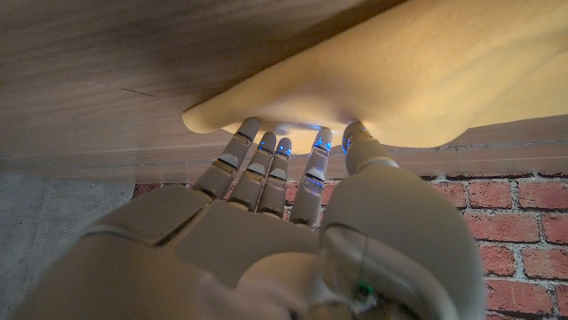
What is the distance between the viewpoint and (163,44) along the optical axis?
86 mm

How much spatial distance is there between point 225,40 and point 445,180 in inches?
23.11

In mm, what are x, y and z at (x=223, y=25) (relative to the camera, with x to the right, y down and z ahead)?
(-25, -52, 78)

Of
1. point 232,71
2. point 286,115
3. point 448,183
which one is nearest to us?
point 232,71

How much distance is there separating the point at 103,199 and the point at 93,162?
45.3 centimetres

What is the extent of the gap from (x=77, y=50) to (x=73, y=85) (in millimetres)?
39

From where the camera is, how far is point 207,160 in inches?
11.47

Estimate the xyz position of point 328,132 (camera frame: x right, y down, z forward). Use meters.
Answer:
(0.030, -0.023, 0.144)

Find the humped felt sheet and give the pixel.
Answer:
(399, 80)

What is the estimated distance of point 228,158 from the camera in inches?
4.33

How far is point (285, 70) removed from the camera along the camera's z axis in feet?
0.327

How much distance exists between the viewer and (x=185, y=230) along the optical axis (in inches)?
2.49

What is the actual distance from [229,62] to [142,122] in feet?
0.367

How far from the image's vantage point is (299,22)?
7.7cm

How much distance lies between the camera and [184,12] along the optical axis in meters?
0.072

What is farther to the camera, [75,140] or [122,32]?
[75,140]

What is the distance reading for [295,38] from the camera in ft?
0.277

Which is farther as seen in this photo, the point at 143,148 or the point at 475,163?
the point at 475,163
